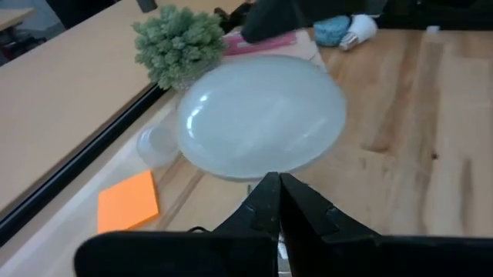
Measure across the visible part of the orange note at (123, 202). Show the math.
Real size ~ 7.8 cm
Endpoints: (98, 208), (156, 196)
Size in pixels = sqrt((156 - 98)**2 + (208 - 196)**2) = 59 px
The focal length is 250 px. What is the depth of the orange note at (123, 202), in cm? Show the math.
Distance from the camera = focal length * real size / size in pixels = 250 * 7.8 / 59 = 33.1 cm
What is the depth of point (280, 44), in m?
0.476
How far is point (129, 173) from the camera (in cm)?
35.7
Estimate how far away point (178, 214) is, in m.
0.293
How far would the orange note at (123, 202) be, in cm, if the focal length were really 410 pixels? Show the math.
Distance from the camera = focal length * real size / size in pixels = 410 * 7.8 / 59 = 54.2 cm
